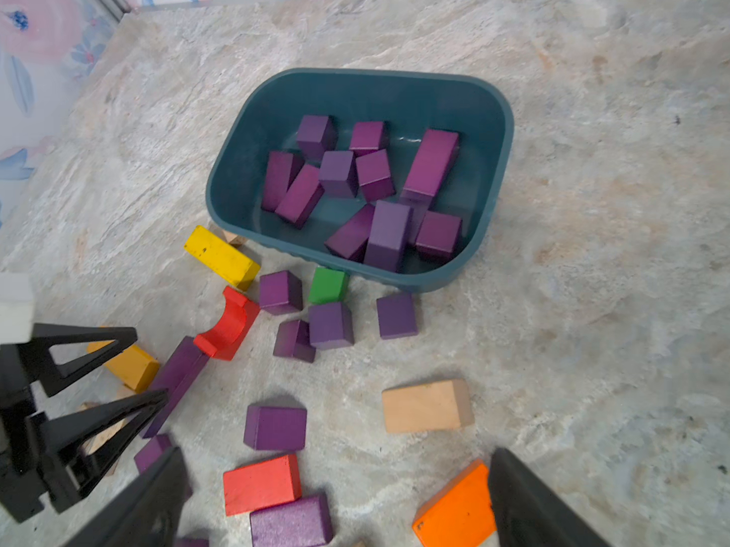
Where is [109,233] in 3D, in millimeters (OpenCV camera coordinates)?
(-337, -49, 426)

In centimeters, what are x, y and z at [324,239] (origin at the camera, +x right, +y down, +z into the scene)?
(-4.2, -3.1, 33.6)

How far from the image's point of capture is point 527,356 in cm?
26.2

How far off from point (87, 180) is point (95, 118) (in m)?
0.12

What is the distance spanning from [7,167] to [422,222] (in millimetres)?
702

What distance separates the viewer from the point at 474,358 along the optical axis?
0.27 m

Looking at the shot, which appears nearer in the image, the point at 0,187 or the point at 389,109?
the point at 389,109

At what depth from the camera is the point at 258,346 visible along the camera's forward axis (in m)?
0.32

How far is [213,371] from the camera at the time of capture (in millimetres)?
324

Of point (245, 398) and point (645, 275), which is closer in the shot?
point (645, 275)

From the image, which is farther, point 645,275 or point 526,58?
point 526,58

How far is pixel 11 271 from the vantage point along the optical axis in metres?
0.46

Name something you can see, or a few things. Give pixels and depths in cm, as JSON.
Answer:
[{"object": "storage bin", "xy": [354, 94], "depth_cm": 31.2}]

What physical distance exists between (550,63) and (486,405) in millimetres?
305

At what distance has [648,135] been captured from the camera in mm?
291

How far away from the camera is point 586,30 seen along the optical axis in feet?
1.12

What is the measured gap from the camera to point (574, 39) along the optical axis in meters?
0.34

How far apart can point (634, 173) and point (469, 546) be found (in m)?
0.28
